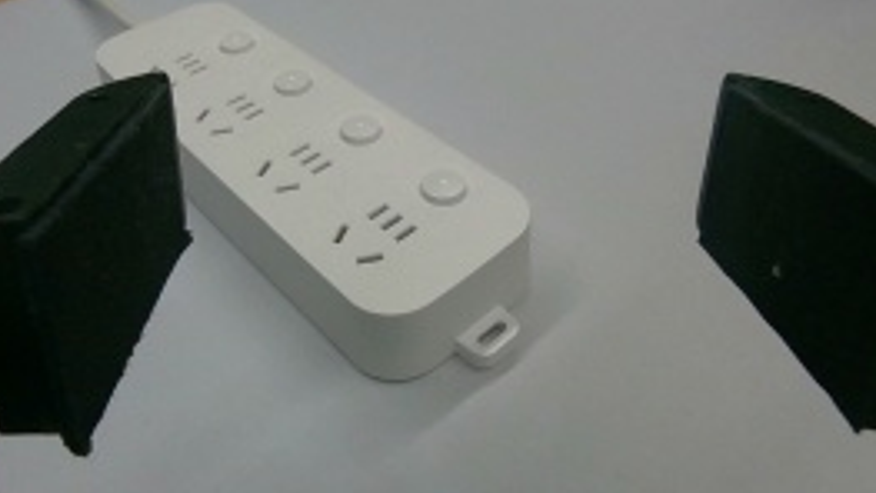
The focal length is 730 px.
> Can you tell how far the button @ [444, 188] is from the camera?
About 9.1 inches
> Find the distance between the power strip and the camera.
About 8.8 inches
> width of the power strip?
About 2.8 inches
